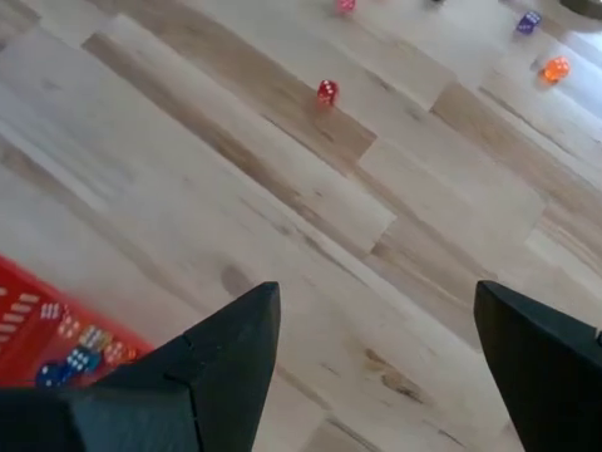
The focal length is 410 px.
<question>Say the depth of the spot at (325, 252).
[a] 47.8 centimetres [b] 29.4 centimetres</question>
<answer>[b]</answer>
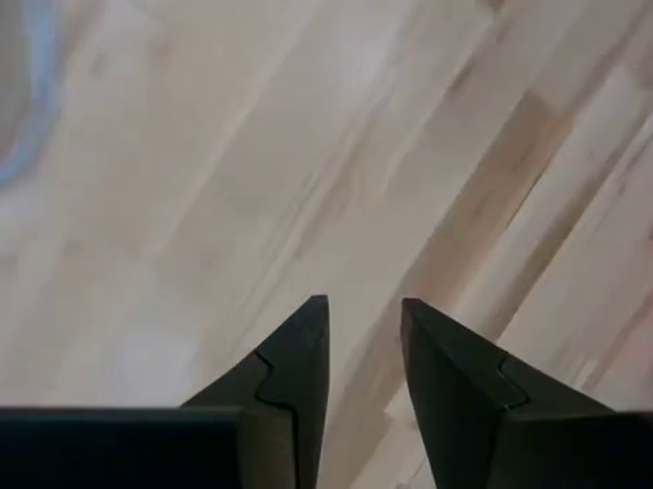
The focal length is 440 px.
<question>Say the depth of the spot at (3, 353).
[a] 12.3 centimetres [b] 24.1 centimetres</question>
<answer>[b]</answer>
